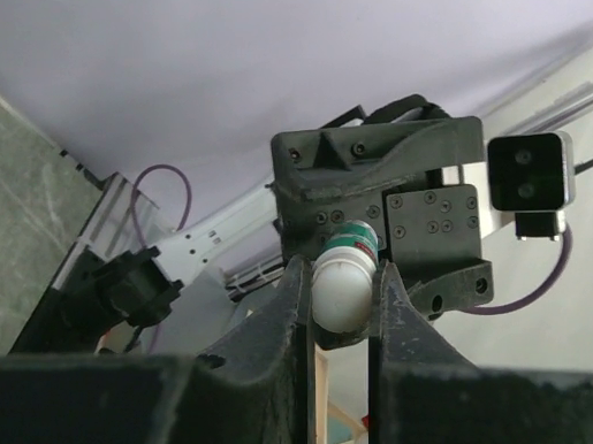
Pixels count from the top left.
the spot at [549, 257] range from camera:
1246 mm
the spot at [164, 8] camera range:
723 mm
the spot at [8, 206] z distance from camera:
670 mm
measured distance the spot at [267, 67] to the spot at [138, 139]:
245 mm
the spot at [523, 229] range from camera:
262 mm
